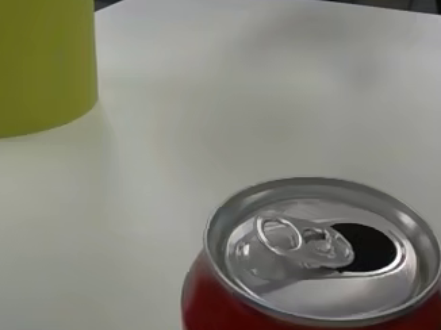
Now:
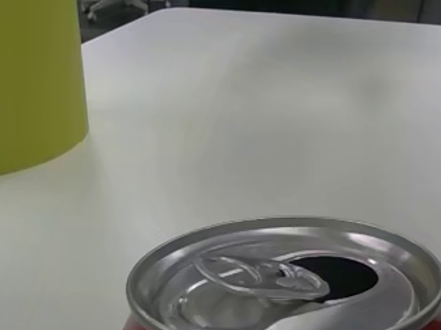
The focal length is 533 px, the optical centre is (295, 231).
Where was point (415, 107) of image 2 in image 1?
[403, 90]
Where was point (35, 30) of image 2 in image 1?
[57, 1]
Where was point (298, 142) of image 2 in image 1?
[293, 117]
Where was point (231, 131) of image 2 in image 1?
[232, 105]
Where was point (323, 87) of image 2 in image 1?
[318, 67]
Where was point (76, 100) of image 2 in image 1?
[89, 69]
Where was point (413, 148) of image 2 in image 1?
[399, 127]
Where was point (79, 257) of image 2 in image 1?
[98, 209]
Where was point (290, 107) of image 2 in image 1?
[286, 85]
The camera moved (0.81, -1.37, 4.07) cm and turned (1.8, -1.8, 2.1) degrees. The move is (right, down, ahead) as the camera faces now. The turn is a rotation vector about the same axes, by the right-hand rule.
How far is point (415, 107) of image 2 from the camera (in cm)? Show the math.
In image 1: (403, 90)
Lens distortion: small
Without the rotation = (403, 90) rotated by (-1.8, 1.8, -2.1) degrees = (415, 103)
Disparity in y = 103 - 107 = -4 px, too small to triangulate
Depth by eye ~ 52.8 cm
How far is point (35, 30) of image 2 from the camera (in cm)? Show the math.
In image 1: (57, 1)
Lens distortion: small
Without the rotation = (57, 1) rotated by (-1.8, 1.8, -2.1) degrees = (72, 32)
Disparity in x = 72 - 35 = 37 px
Pixels from centre = 72 - 295 = -223 px
Depth = (focal length * move right - pixels from centre * move ahead) / disparity = (533 * 0.81 - (-223) * 4.07) / 37 = (431.73 - (-907.61)) / 37 = 1339.34 / 37 = 36.2 cm
